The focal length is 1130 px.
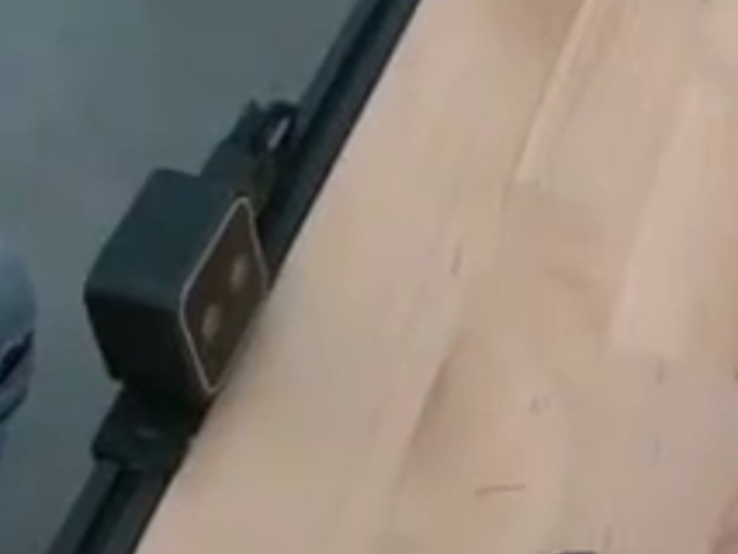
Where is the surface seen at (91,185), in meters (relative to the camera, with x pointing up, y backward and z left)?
(0.110, -1.523, 0.339)

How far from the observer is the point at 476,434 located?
1.073 feet

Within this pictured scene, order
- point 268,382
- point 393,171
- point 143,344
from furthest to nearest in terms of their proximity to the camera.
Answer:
point 393,171, point 268,382, point 143,344

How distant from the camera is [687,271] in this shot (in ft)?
1.195

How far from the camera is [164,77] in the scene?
1.644 meters

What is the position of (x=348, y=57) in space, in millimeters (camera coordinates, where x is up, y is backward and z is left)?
(78, -424, 5)

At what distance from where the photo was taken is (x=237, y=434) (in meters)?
0.327

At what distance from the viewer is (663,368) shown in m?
0.341

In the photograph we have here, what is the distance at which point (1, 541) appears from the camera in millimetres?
1220

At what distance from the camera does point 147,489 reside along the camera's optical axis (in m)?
0.315

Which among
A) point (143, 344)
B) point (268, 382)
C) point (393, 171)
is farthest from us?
point (393, 171)

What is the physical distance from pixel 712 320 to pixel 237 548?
6.45 inches

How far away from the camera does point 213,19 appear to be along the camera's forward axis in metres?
1.720

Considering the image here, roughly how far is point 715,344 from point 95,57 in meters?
1.435

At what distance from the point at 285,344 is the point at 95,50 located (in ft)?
4.623

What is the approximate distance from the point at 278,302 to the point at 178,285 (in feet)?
0.215

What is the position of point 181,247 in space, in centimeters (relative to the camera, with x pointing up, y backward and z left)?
(0.6, -29.9, 4.5)

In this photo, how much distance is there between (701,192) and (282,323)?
152mm

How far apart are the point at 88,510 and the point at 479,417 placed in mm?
110

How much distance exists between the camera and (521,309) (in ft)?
1.164

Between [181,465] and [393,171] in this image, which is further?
[393,171]

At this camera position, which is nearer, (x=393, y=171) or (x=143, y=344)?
(x=143, y=344)
